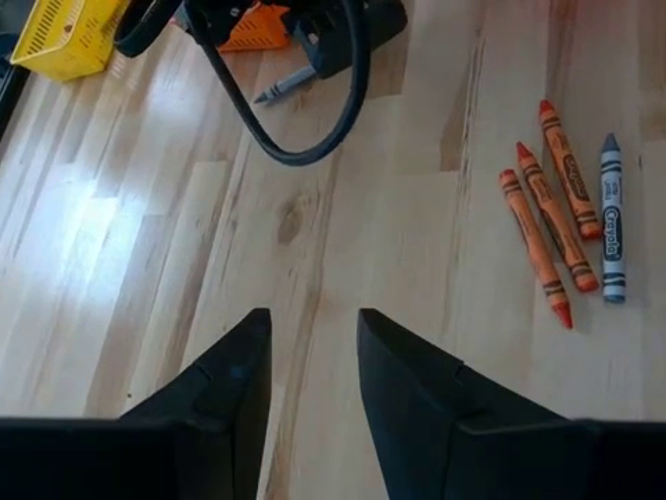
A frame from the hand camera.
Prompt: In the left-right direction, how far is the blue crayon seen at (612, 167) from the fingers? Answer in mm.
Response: right by 160 millimeters

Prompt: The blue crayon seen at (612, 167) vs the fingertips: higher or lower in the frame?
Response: higher

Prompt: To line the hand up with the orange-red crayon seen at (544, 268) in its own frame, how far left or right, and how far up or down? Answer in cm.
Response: right by 12.5 centimeters, down by 2.9 centimeters

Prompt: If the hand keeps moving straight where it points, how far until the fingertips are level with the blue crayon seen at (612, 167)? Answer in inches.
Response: around 5.2 inches

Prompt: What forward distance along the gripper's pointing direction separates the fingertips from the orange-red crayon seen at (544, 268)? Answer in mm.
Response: around 114 millimeters

